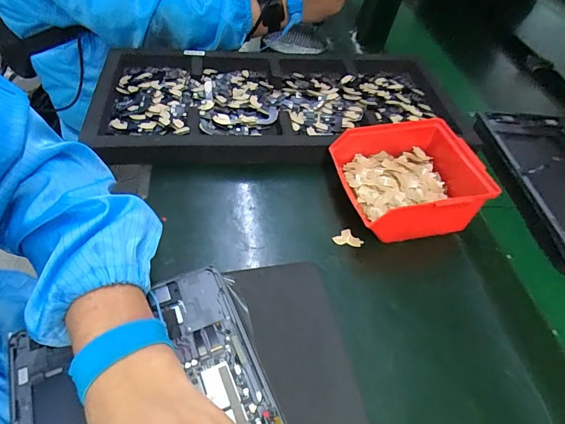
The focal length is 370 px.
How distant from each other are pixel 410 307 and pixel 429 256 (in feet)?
0.228

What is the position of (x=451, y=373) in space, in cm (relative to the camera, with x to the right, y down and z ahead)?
(14.1, 13.6, 32.3)

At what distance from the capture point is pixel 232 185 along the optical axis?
0.419m

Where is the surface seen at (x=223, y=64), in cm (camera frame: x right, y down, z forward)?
(-9.0, -22.3, 55.5)

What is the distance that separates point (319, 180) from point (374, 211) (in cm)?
6.9

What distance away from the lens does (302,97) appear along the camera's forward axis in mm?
531

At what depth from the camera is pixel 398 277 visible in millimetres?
384

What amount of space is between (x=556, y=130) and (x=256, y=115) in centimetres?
41.8

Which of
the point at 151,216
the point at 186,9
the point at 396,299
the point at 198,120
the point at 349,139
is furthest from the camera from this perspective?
the point at 186,9

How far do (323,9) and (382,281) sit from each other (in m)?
0.451

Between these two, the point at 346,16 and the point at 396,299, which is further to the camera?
the point at 346,16

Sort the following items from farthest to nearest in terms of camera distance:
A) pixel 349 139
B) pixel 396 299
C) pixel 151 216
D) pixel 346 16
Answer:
pixel 346 16, pixel 349 139, pixel 396 299, pixel 151 216

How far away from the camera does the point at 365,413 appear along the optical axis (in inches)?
11.07

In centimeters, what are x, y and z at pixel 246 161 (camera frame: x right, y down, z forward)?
(-4.3, -6.0, 43.0)

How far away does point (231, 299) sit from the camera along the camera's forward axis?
0.306 m

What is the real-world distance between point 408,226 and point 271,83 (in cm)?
29.5

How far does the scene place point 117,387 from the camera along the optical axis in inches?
7.54

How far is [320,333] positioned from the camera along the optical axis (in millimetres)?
313

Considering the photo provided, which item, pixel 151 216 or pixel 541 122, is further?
pixel 541 122

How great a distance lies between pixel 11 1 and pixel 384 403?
755mm

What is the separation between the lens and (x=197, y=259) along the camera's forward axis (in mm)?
360

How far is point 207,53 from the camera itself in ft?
1.810

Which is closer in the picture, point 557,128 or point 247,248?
point 247,248
